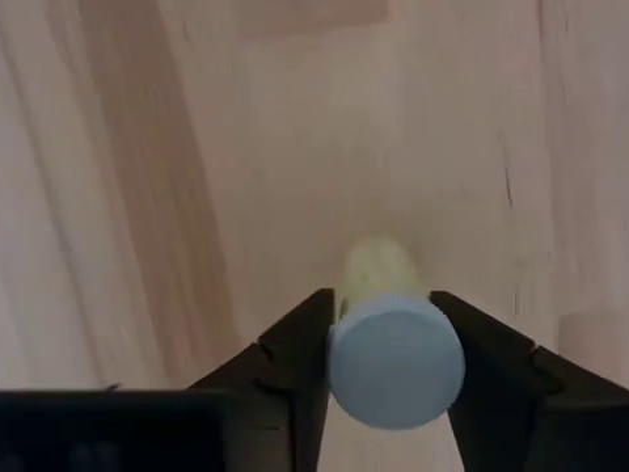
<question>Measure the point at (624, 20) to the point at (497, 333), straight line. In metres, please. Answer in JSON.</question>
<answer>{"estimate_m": 0.113}</answer>
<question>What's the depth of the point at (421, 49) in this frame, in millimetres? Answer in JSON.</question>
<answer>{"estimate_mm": 126}</answer>
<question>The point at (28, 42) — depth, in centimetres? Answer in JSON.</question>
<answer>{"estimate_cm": 13.0}</answer>
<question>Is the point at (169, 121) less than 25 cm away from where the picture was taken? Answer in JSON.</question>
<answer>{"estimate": true}</answer>
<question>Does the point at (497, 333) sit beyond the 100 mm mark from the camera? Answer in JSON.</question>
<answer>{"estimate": false}</answer>
